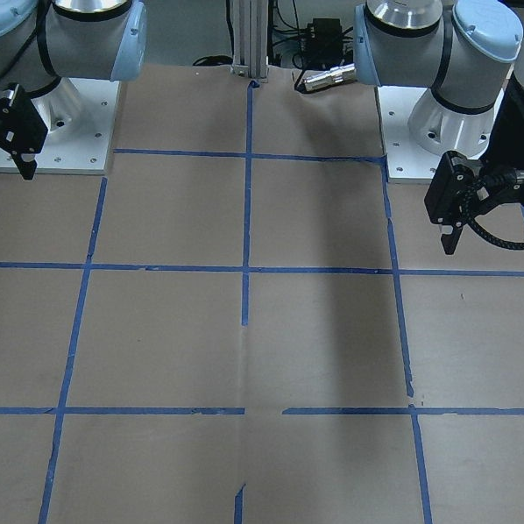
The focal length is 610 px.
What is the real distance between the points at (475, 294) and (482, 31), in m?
0.397
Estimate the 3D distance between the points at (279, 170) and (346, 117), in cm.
18.1
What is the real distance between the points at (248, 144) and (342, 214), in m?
0.223
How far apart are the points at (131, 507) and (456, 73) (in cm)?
79.9
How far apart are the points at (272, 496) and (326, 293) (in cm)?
32.4
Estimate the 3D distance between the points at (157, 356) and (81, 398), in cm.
12.0
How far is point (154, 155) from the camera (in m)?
1.087
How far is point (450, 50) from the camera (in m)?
0.938
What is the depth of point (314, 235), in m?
1.009
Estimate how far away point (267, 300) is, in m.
0.944
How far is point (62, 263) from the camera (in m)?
0.958
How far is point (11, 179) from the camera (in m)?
1.039
